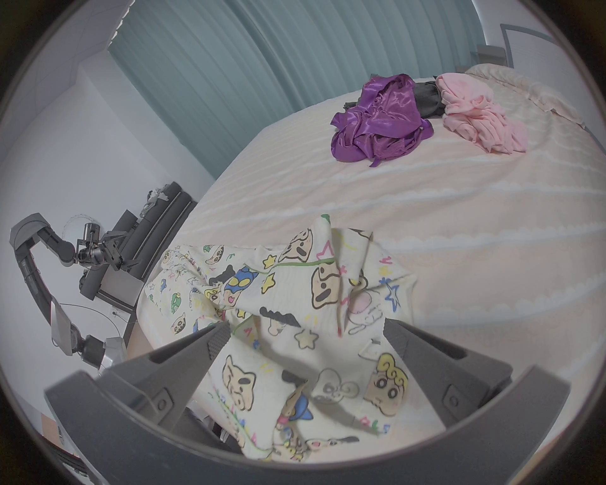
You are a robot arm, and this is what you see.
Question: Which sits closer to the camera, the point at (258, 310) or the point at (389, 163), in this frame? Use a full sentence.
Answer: In the depth comparison of the point at (258, 310) and the point at (389, 163), the closer one is the point at (258, 310).

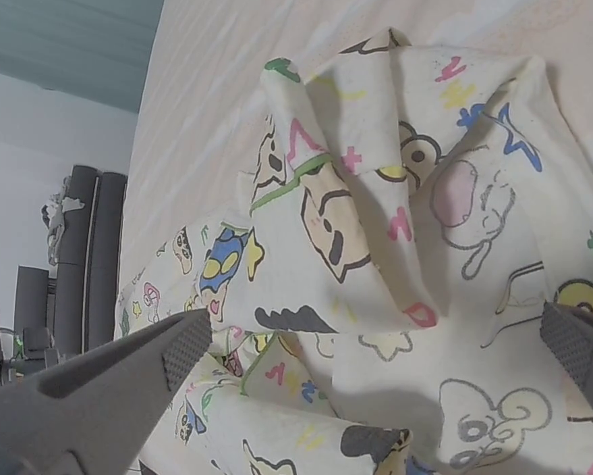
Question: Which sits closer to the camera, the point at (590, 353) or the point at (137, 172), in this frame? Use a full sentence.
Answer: In the depth comparison of the point at (590, 353) and the point at (137, 172), the closer one is the point at (590, 353).

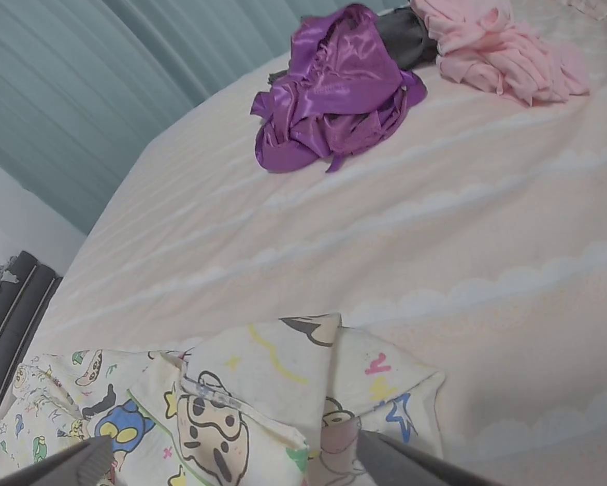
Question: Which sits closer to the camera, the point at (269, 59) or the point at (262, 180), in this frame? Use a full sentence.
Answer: In the depth comparison of the point at (269, 59) and the point at (262, 180), the closer one is the point at (262, 180).

